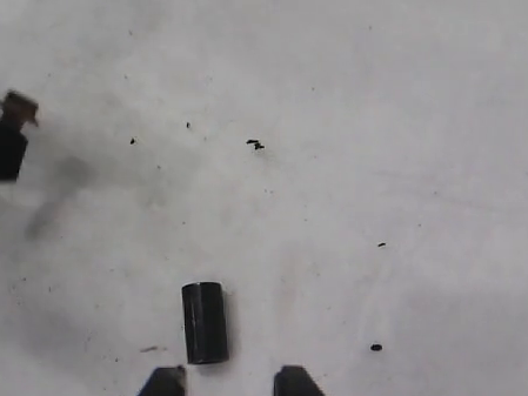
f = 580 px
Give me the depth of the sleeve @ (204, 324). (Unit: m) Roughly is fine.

0.25 m

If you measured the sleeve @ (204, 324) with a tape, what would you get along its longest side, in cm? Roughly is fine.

4 cm

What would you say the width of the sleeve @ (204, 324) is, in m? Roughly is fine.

0.02 m

